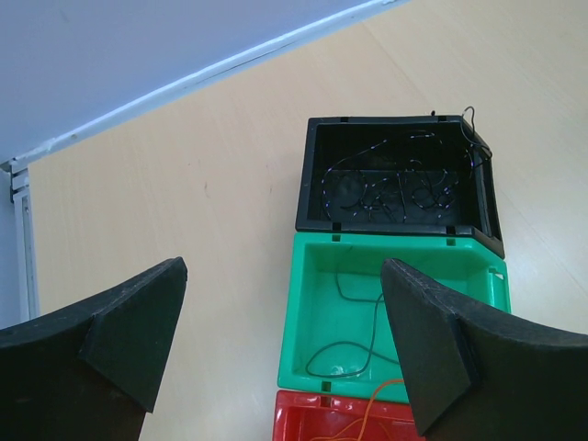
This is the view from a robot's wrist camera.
the spot at (268, 380) z distance from camera (m)	0.323
d(the spot at (293, 408), the spot at (565, 186)) (m)	0.341
distance from camera to the spot at (501, 210) (m)	0.360
